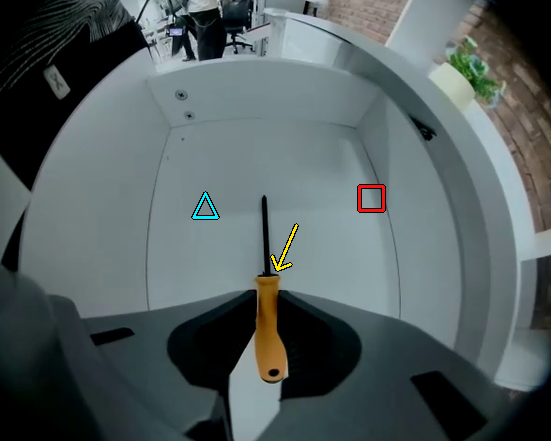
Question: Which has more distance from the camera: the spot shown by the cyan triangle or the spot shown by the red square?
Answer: the spot shown by the red square

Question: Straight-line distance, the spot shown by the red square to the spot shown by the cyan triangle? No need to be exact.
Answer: 8 in

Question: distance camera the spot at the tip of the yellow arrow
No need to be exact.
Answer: 5 in

